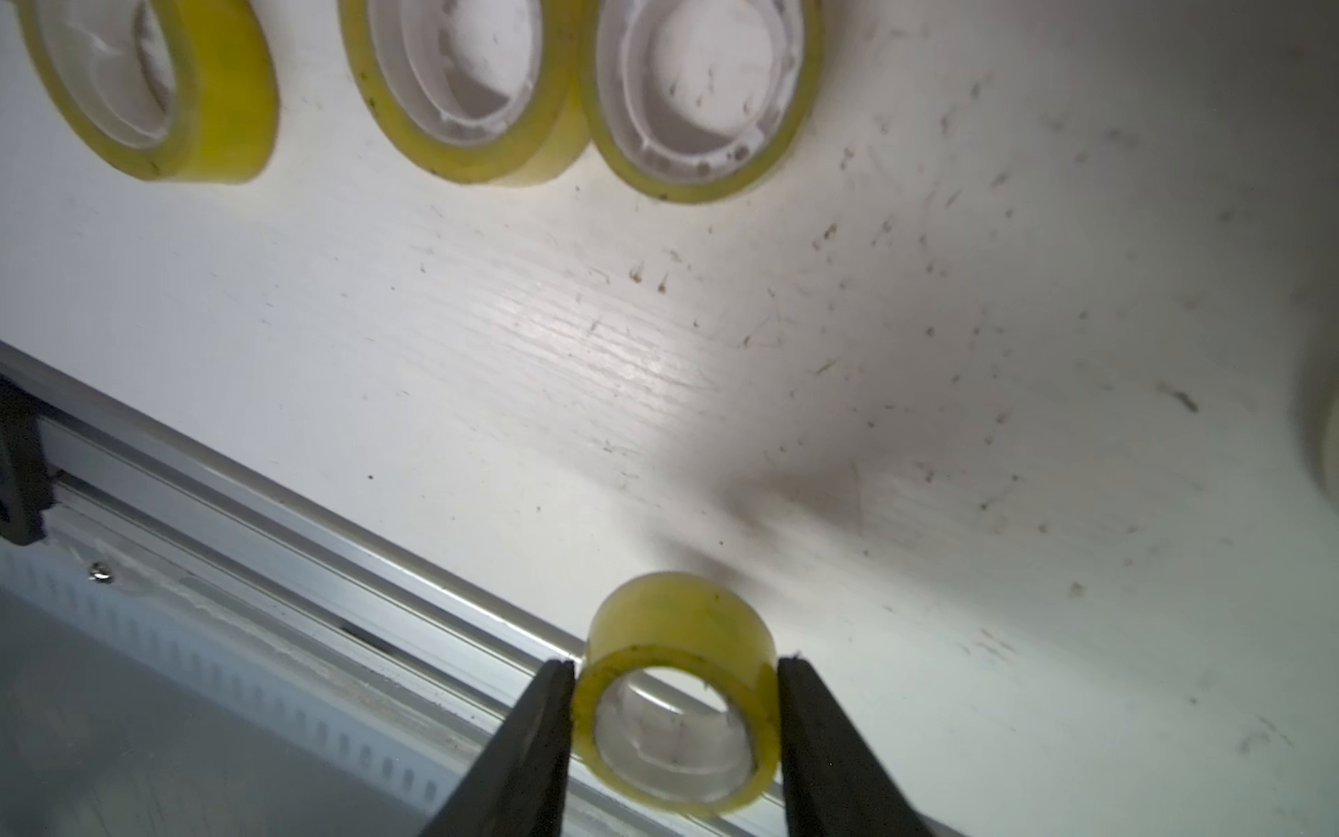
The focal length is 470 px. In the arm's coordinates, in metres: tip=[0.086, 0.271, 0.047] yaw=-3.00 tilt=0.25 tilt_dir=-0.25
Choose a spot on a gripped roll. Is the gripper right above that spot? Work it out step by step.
Gripped roll: at (678, 615)
Going straight down, the gripper lands at: (705, 552)
Gap right in the image ≈ 0.001 m
Gap up in the image ≈ 0.017 m, after correcting for the viewing angle (in raw pixels, the point is below the landing spot)
Image right, in the arm's axes = (cos(yaw), sin(yaw)) = (cos(-3.00), sin(-3.00)) = (-0.990, -0.141)
Image up, in the arm's axes = (-sin(yaw), cos(yaw)) = (0.141, -0.990)
Move = gap right · image right + gap up · image up = 0.001 · (-0.990, -0.141) + 0.017 · (0.141, -0.990) = (0.001, -0.017) m
New position = tip + move = (0.086, 0.271) + (0.001, -0.017) = (0.087, 0.254) m
Distance to move = √(0.001² + (-0.017)²) = 0.017 m
Lined up (within 0.02 m)? 0.017 < 0.02, so yes
